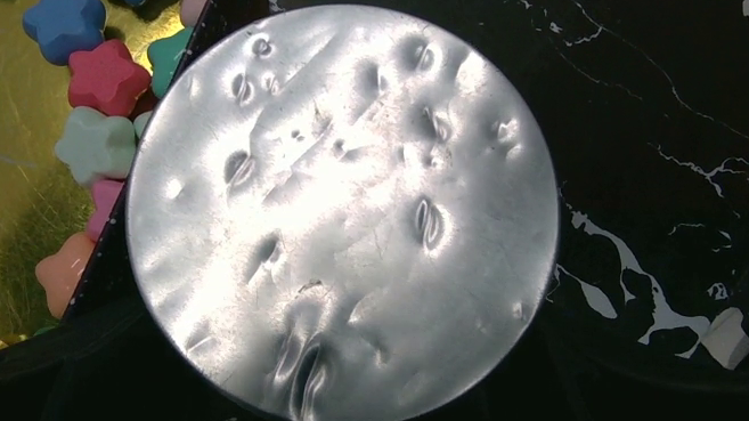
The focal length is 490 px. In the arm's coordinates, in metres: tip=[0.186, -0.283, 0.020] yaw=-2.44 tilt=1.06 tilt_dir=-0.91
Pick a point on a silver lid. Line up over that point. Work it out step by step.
Silver lid: pixel (343, 186)
Where the gripper would land: (338, 272)
Offset right in the picture ≈ -0.003 m
Offset up in the picture ≈ 0.009 m
Picture right, in the arm's axes = (cos(yaw), sin(yaw)) = (cos(-2.44), sin(-2.44)) = (-0.764, -0.645)
Picture up, in the arm's axes = (-sin(yaw), cos(yaw)) = (0.645, -0.764)
Move = offset right * picture right + offset up * picture up = -0.003 * (-0.764, -0.645) + 0.009 * (0.645, -0.764) = (0.008, -0.005) m
New position = tip + move = (0.186, -0.283) + (0.008, -0.005) = (0.194, -0.288) m
Length of the move = sqrt(0.008^2 + (-0.005)^2) = 0.009 m
Lined up before the move (within 0.02 m)? 0.009 < 0.02, so yes
